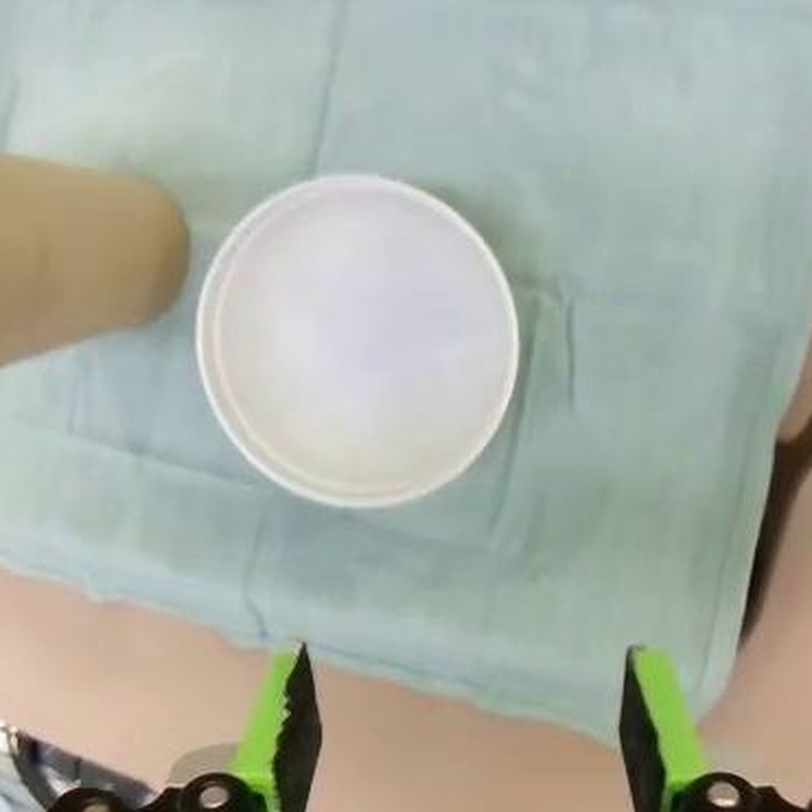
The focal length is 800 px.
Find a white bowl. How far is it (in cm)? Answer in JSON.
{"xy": [357, 346], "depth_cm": 30.7}
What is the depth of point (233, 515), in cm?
33.6
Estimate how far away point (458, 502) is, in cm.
32.0
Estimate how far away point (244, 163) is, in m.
0.30
